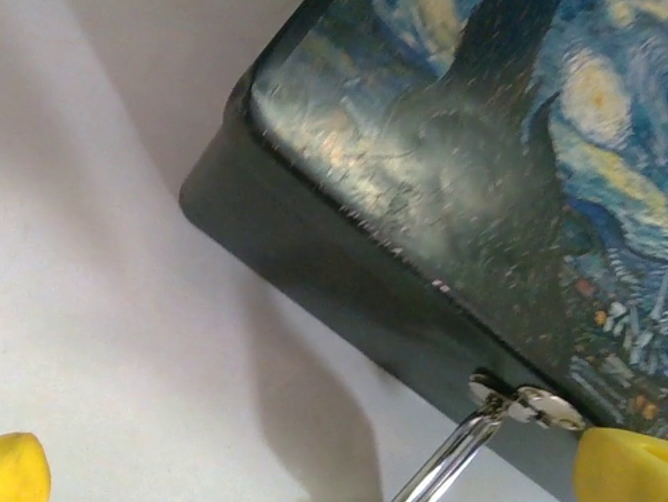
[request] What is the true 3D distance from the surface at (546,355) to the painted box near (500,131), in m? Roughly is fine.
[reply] Approx. 0.06 m
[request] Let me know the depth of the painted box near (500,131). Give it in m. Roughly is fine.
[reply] Approx. 0.15 m
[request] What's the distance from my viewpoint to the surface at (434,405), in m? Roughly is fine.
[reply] Approx. 0.22 m
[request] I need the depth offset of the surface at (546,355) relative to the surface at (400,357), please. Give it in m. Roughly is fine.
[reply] Approx. -0.05 m
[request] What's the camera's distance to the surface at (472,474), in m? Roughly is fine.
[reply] Approx. 0.23 m
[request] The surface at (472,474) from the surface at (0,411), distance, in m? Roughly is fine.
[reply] Approx. 0.19 m
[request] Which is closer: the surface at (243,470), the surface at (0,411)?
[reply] The surface at (0,411)
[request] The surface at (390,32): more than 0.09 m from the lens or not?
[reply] Yes
